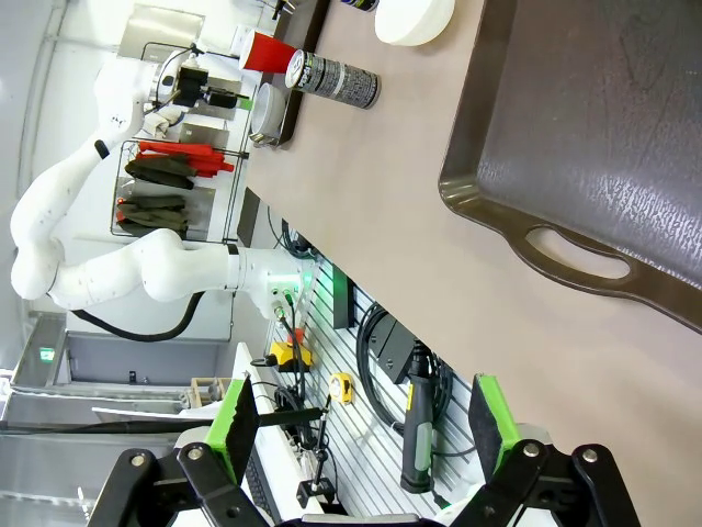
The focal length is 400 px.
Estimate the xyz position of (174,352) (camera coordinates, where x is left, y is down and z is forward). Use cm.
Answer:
(206.4, 95.3, 426.7)

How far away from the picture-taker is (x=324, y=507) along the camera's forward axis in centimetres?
73.0

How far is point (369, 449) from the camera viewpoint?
27.21 inches

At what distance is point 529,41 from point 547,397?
0.29 m

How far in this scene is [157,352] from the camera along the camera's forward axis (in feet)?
13.67

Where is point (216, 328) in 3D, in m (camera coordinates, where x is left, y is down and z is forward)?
(1.619, 0.689, 4.549)

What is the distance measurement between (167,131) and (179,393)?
2.78m

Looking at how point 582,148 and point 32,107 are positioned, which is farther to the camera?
point 32,107

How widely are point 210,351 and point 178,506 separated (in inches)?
188.10

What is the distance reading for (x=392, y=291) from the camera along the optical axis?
0.44 metres

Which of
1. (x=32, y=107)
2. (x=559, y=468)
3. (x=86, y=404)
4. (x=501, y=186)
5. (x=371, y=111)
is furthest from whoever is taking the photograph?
(x=86, y=404)

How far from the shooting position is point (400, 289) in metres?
0.42

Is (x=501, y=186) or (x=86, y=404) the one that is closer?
(x=501, y=186)

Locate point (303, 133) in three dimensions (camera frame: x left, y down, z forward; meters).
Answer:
(0.092, -0.262, 0.722)

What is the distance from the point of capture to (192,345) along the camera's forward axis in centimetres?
435.9

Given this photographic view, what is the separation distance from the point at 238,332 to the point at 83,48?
3.57 meters

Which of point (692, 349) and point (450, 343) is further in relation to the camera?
point (450, 343)

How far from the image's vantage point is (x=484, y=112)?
322 mm

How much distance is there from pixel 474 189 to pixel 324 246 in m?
0.30

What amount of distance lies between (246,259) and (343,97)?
21.98 inches

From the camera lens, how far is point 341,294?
2.676 ft

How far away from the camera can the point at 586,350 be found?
0.24 metres

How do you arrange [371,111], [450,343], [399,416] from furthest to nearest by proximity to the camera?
[399,416]
[371,111]
[450,343]
